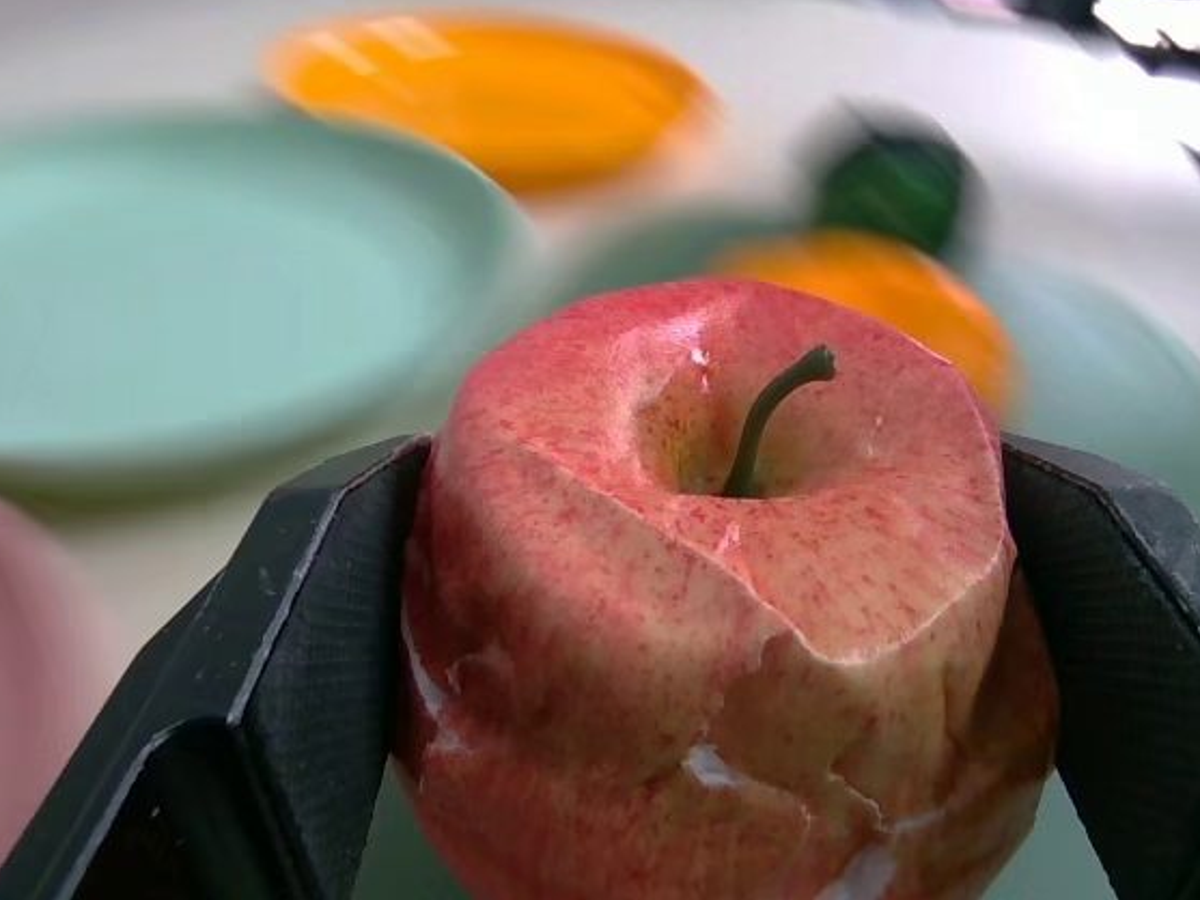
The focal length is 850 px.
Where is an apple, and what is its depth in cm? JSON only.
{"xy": [709, 670], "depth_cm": 6.2}
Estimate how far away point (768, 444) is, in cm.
9.9
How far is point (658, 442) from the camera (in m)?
0.091
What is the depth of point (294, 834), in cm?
6.2
